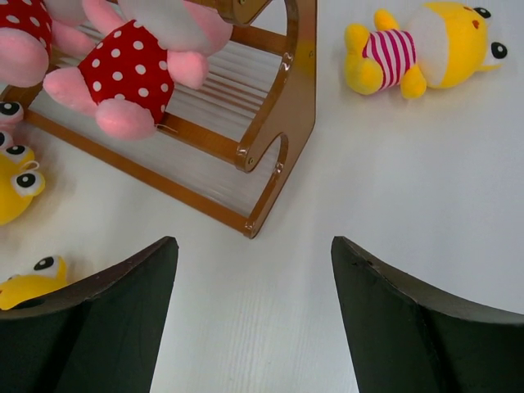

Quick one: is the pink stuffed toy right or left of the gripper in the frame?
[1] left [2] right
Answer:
1
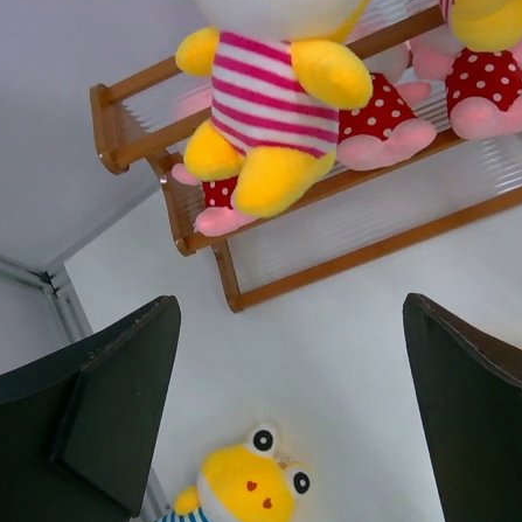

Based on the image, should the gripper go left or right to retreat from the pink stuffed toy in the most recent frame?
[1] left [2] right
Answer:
1
